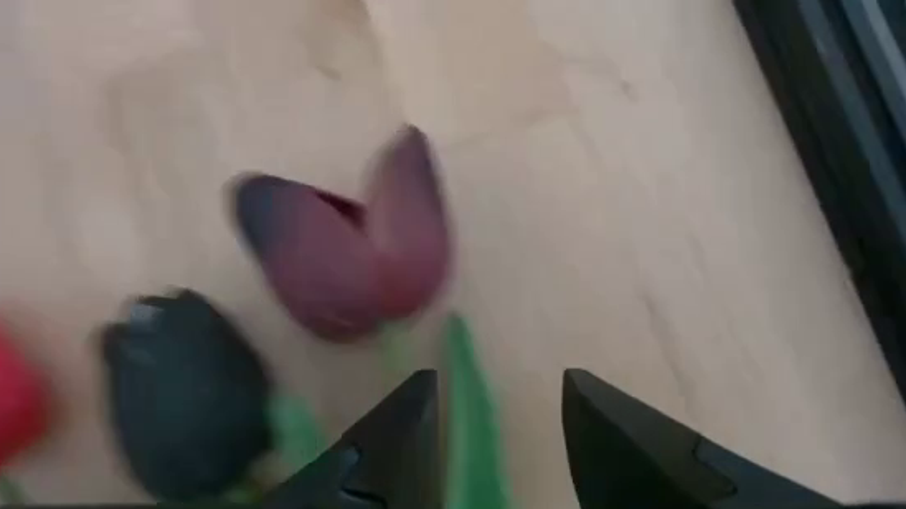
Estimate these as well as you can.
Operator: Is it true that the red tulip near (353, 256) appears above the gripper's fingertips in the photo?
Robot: yes
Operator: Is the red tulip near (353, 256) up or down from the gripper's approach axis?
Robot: up
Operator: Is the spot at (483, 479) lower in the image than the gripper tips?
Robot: yes
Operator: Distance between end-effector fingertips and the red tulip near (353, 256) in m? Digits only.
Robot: 0.041
